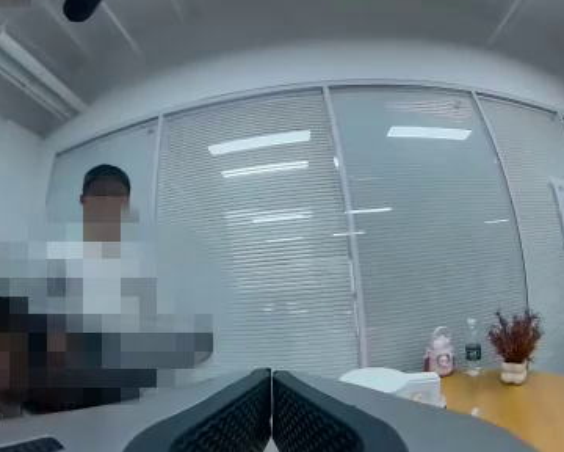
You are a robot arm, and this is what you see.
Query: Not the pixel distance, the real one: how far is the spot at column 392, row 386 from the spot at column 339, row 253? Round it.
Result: 80 centimetres
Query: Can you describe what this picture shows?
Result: It shows an office-like room with large glass panels and blinds, a blurred-out person on the left, dark gripper jaws at the bottom, and a wooden table on the right holding a bottle, a pink container and a reddish plant.
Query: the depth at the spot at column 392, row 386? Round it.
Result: 32 centimetres
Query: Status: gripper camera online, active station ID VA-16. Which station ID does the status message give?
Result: The active station ID is VA-16.
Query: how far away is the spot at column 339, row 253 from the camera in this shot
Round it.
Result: 110 centimetres
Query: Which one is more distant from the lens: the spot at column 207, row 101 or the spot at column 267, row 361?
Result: the spot at column 207, row 101
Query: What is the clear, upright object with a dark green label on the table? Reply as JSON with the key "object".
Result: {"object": "plastic bottle"}
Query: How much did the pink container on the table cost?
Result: I can't tell its price from the photo.
